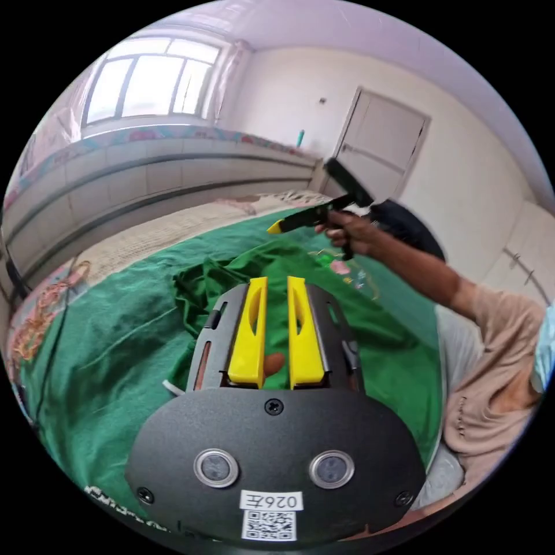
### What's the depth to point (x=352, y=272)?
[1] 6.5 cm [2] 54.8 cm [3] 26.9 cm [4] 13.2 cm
[2]

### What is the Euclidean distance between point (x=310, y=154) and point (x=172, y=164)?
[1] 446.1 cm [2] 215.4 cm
[2]

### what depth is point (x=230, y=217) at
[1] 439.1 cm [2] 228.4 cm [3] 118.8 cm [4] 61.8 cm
[4]

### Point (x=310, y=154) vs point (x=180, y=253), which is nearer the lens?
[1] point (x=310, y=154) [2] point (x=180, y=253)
[2]

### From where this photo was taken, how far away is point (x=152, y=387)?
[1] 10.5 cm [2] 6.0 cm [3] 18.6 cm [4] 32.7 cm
[3]

